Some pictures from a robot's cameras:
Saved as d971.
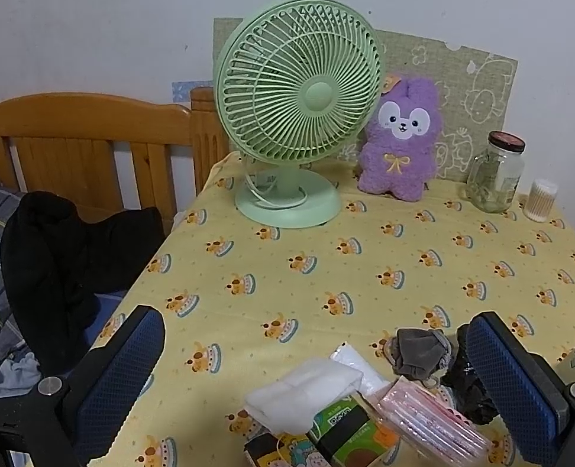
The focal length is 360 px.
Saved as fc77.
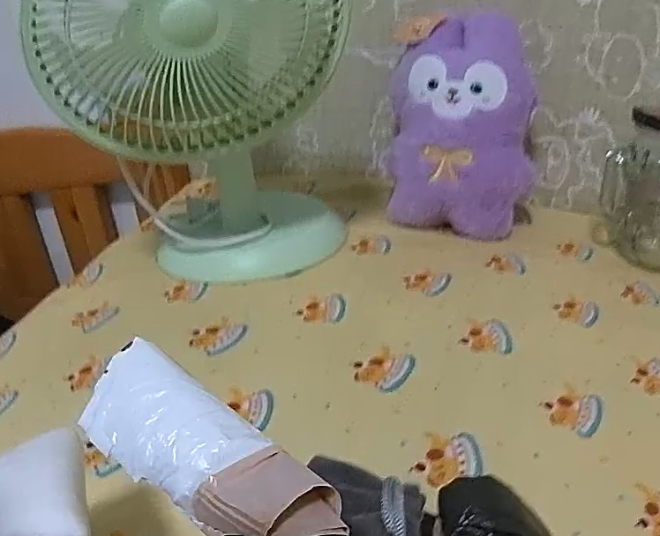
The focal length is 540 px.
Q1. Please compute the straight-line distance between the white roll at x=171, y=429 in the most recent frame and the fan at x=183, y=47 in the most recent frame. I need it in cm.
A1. Approximately 26.0 cm

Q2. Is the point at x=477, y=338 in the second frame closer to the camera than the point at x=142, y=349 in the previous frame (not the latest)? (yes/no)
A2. No

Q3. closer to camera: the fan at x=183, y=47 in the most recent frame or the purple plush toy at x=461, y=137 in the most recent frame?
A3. The fan

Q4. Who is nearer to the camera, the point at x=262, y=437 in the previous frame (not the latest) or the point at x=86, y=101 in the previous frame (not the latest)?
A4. The point at x=262, y=437 in the previous frame (not the latest)

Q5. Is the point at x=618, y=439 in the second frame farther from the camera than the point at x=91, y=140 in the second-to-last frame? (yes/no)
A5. No

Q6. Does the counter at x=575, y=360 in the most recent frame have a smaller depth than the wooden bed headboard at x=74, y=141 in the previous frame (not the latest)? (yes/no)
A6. Yes

